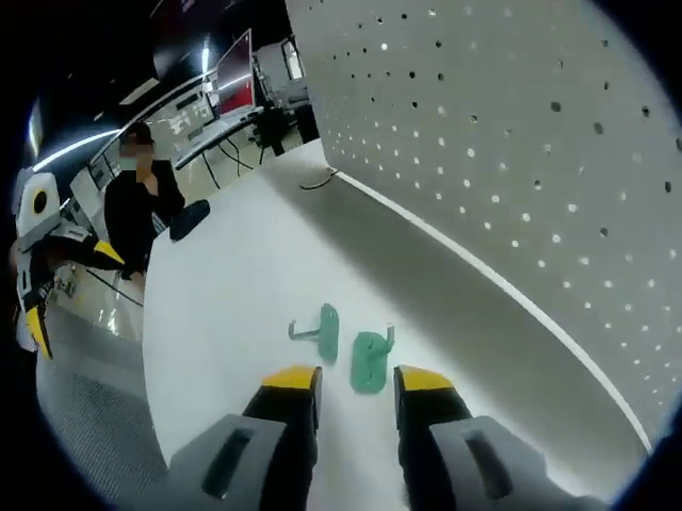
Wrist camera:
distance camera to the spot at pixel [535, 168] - 9.1 centimeters
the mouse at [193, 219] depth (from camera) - 32.7 centimeters
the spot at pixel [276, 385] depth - 7.7 centimeters
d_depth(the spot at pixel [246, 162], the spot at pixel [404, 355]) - 253.2 centimeters
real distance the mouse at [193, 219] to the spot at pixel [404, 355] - 39.8 centimeters
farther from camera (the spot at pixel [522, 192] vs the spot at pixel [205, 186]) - the spot at pixel [205, 186]
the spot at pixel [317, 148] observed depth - 42.9 centimeters
